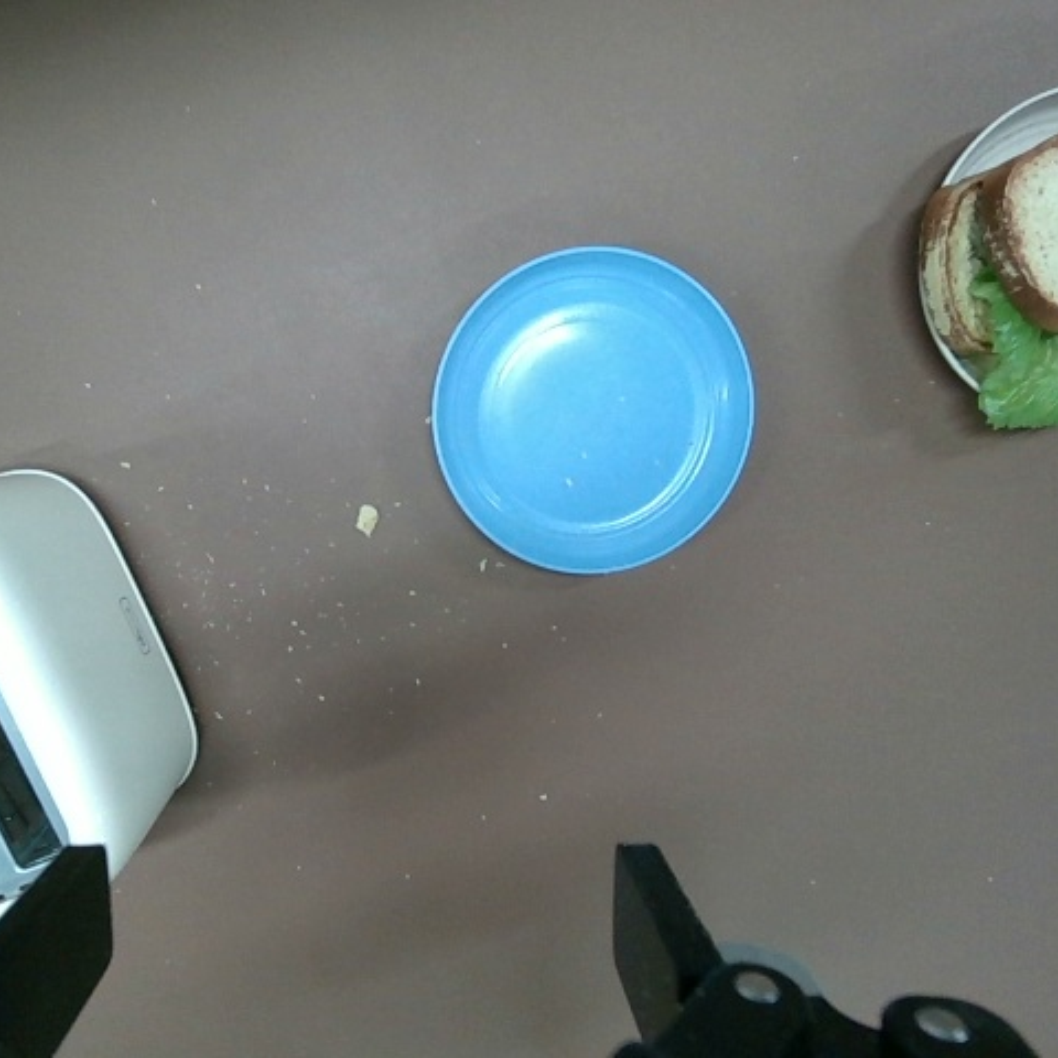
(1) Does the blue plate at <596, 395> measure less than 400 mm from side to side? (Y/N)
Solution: Y
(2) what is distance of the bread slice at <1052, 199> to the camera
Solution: 0.470 m
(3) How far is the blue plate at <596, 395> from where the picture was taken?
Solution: 0.538 m
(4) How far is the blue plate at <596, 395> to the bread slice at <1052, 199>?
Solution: 0.268 m
